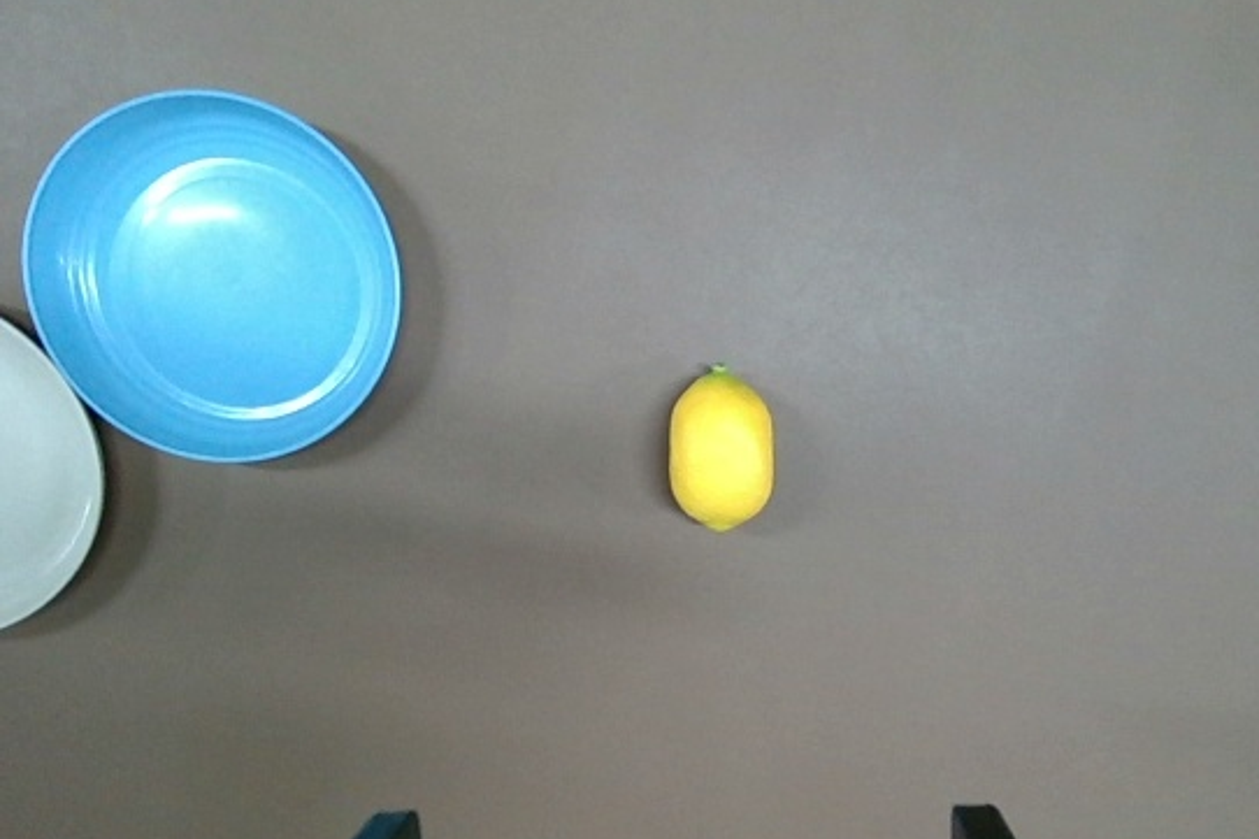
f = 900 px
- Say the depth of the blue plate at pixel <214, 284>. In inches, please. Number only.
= 19.8
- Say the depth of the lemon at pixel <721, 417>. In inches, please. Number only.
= 19.1
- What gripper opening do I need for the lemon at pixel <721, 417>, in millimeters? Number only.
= 56
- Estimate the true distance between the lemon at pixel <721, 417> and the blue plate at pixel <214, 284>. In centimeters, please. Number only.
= 29.7
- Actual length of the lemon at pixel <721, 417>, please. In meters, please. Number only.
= 0.093
